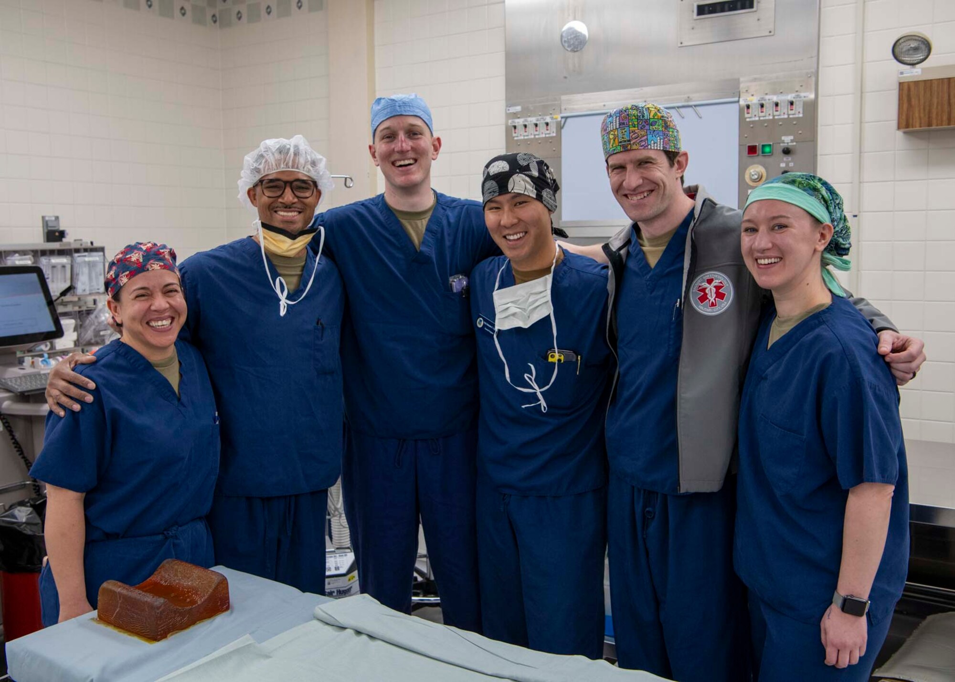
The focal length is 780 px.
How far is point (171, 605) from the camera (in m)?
1.438
